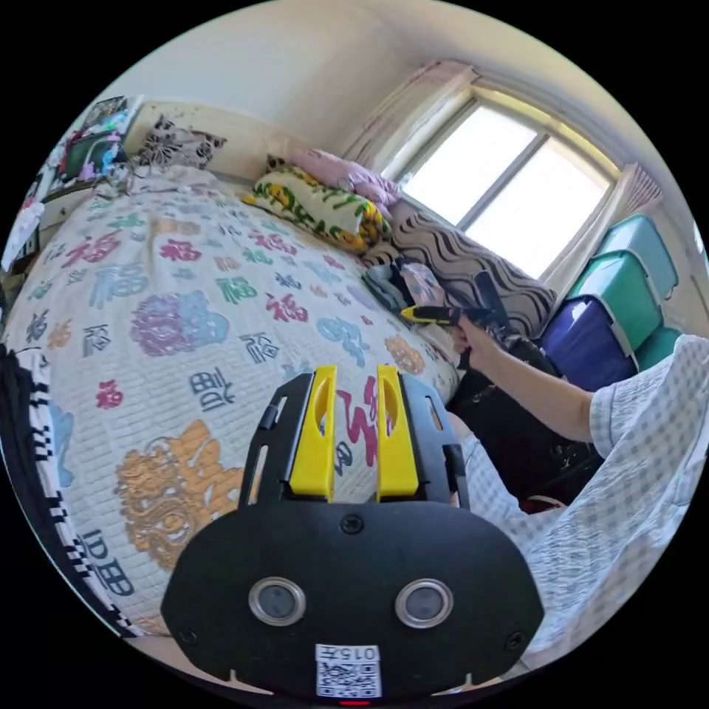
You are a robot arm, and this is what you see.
Input: Tell me the distance from the viewpoint to the spot at pixel (371, 464). Use a full sentence.
Output: The depth of the spot at pixel (371, 464) is 34.4 cm.
Input: Which is nearer in depth, the spot at pixel (498, 249) or the spot at pixel (205, 417)? Use a full sentence.
Output: When the spot at pixel (498, 249) and the spot at pixel (205, 417) are compared by distance to the camera, the closer is the spot at pixel (205, 417).
Input: Estimate how far from the lens the spot at pixel (456, 197) is. Use a full sentence.
Output: The camera depth at the spot at pixel (456, 197) is 124.0 cm.
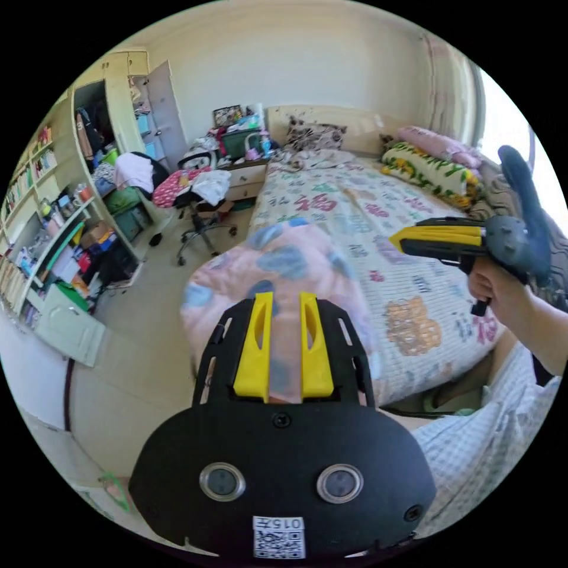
Input: Tell me the distance from the viewpoint to the spot at pixel (186, 155). Use a full sentence.
Output: The depth of the spot at pixel (186, 155) is 116.8 cm.
Input: Which is nearer in depth, the spot at pixel (168, 284) or the spot at pixel (313, 181)? Use a full sentence.
Output: When the spot at pixel (168, 284) and the spot at pixel (313, 181) are compared by distance to the camera, the closer is the spot at pixel (313, 181).
Input: Estimate how far from the lens the spot at pixel (178, 351) is. Use a full sentence.
Output: The camera depth at the spot at pixel (178, 351) is 87.4 cm.
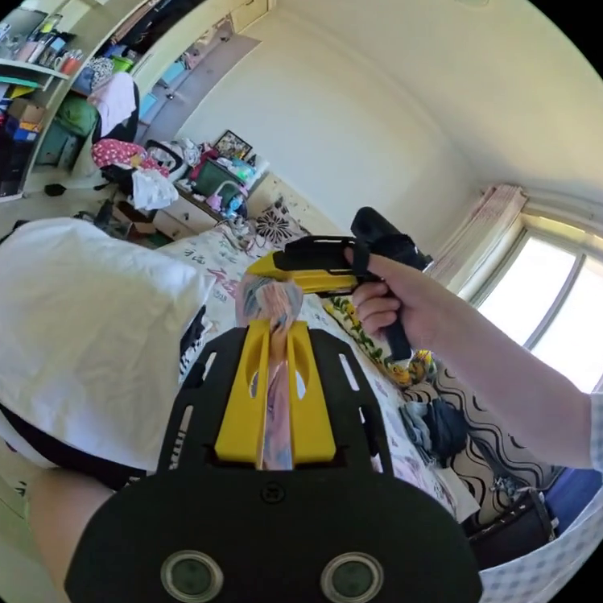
Input: Tell me the distance from the viewpoint to the spot at pixel (312, 176). Use a full sentence.
Output: The depth of the spot at pixel (312, 176) is 212.4 cm.
Input: Which is nearer in depth, the spot at pixel (102, 352) or the spot at pixel (270, 160)? Use a full sentence.
Output: When the spot at pixel (102, 352) and the spot at pixel (270, 160) are compared by distance to the camera, the closer is the spot at pixel (102, 352).
Input: Estimate how far from the lens the spot at pixel (285, 145) is. Use a full sentence.
Output: The camera depth at the spot at pixel (285, 145) is 198.3 cm.
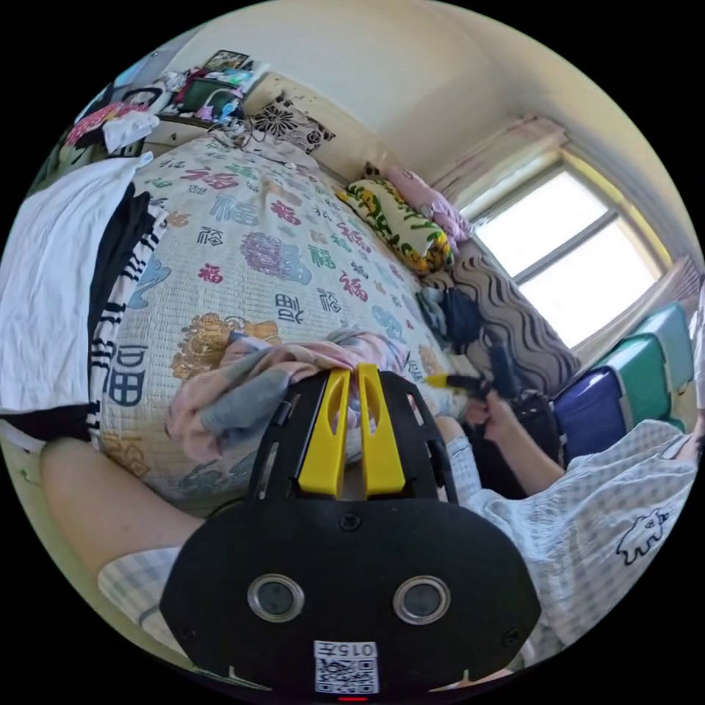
Input: Tell me the distance from the viewpoint to the spot at pixel (261, 269). Use a full sentence.
Output: The depth of the spot at pixel (261, 269) is 38.5 cm.
Input: Which is nearer in depth, the spot at pixel (259, 224) or the spot at pixel (421, 280)? Use a full sentence.
Output: When the spot at pixel (259, 224) and the spot at pixel (421, 280) are compared by distance to the camera, the closer is the spot at pixel (259, 224).
Input: Estimate how far from the lens the spot at pixel (377, 497) is. Use a full sentence.
Output: The camera depth at the spot at pixel (377, 497) is 6.0 cm.
